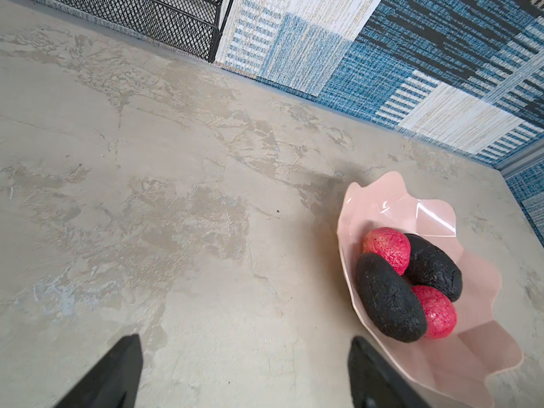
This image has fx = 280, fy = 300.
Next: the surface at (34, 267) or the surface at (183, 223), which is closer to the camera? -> The surface at (34, 267) is closest.
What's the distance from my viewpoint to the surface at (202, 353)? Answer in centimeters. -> 25.5 cm.
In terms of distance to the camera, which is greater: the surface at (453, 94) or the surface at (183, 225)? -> Looks like the surface at (453, 94).
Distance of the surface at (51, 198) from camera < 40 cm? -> yes
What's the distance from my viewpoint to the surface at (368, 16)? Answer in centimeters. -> About 45.4 cm.
